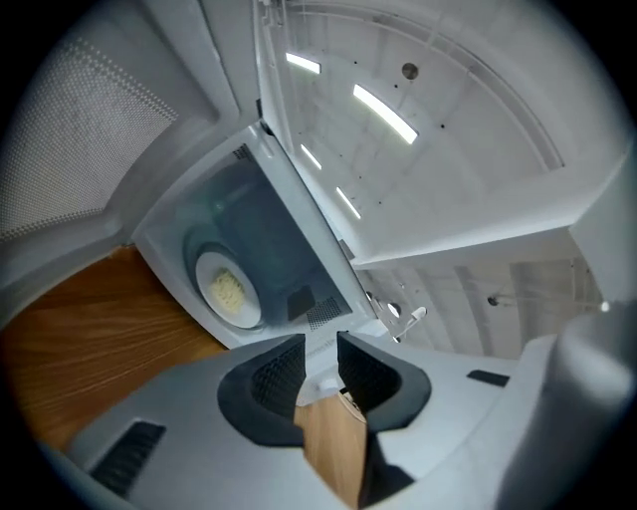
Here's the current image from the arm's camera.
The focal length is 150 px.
### Check whether point (415, 209) lies at a greater depth than point (258, 325).
Yep.

### How far is point (258, 325) away from point (399, 181)? Report lengths in feet.
13.1 feet.

### I need the depth offset of point (381, 286) relative to point (404, 370), please. Report lengths in feet.
22.0 feet.

### What's nearer the camera in this picture, point (399, 181) or point (390, 369)?
Point (390, 369).

### I need to know: is point (378, 219) over 20 feet from the camera?
Nope.

### Find the real distance, not the image one, between point (415, 209) and point (381, 286). Report lengths in feet.
14.5 feet.

